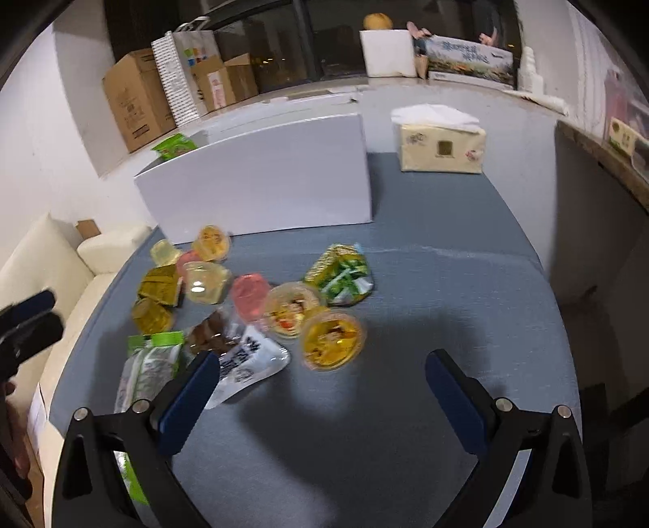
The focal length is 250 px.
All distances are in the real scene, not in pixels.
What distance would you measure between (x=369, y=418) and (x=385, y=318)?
75mm

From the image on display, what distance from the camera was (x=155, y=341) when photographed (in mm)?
184

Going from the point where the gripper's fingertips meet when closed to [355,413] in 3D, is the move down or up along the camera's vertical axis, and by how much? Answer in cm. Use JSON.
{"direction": "down", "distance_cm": 4.5}

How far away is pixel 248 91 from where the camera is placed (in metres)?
0.723

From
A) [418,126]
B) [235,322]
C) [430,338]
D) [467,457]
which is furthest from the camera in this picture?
[418,126]

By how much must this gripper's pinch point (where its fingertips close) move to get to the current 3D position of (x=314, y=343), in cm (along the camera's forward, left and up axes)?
(1.9, 0.4, -0.2)

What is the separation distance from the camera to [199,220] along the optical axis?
0.279m

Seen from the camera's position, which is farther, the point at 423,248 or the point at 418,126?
the point at 418,126

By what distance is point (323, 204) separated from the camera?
25.0 cm

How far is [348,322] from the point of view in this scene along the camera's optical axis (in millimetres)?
150

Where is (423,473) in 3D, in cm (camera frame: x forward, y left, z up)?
(10.2, -6.0, -11.1)

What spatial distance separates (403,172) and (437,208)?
4.25 inches

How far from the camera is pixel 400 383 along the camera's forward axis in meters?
0.145

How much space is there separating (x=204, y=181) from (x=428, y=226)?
0.246 m

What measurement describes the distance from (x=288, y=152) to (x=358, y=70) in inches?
34.63

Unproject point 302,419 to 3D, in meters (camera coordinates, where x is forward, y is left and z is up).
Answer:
(0.140, 0.011, -0.088)

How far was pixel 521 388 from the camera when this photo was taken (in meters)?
0.117

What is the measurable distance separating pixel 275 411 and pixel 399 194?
0.277 metres

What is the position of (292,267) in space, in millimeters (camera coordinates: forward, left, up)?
(235, 26, 13)

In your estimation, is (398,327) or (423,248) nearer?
(398,327)

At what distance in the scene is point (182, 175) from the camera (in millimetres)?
229

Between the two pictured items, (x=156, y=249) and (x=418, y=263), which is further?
(x=156, y=249)

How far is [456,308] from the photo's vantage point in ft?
0.564

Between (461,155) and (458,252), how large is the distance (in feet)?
0.625

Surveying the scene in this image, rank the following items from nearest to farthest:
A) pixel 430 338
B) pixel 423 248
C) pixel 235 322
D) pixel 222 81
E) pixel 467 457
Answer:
1. pixel 467 457
2. pixel 430 338
3. pixel 235 322
4. pixel 423 248
5. pixel 222 81

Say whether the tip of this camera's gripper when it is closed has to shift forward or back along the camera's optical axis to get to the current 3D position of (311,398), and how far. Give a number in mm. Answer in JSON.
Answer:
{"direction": "forward", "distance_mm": 20}

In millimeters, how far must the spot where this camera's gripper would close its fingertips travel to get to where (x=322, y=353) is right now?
24
